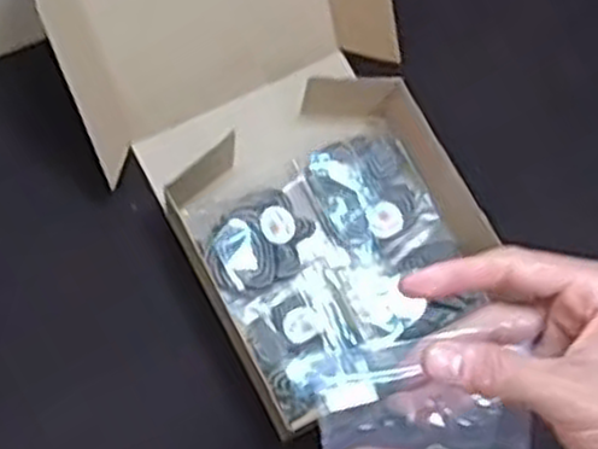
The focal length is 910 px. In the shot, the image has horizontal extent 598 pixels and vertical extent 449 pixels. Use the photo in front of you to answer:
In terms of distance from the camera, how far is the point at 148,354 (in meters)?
0.781

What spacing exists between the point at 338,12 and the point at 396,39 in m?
0.059

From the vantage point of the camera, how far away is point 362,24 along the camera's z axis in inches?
31.00

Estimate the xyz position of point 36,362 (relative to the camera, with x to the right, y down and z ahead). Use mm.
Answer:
(-217, 114, 739)

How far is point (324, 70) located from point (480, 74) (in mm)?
135

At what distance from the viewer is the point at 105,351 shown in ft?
2.520

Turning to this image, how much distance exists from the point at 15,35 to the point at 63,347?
0.265 m

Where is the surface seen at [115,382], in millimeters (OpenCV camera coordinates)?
(-156, 134, 763)

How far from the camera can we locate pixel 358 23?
2.586ft

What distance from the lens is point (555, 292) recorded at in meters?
0.418

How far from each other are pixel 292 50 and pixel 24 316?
0.332 metres

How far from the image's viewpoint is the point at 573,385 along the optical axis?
0.379 m

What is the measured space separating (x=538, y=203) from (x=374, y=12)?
0.211 meters

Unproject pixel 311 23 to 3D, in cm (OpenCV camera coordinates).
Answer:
(1.0, -17.5, 81.5)

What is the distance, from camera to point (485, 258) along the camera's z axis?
422mm

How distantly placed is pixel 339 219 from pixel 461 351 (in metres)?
0.382

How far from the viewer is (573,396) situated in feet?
1.241

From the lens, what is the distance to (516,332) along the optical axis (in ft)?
1.406

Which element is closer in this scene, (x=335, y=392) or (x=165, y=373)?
(x=335, y=392)

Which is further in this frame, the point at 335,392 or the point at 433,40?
the point at 433,40
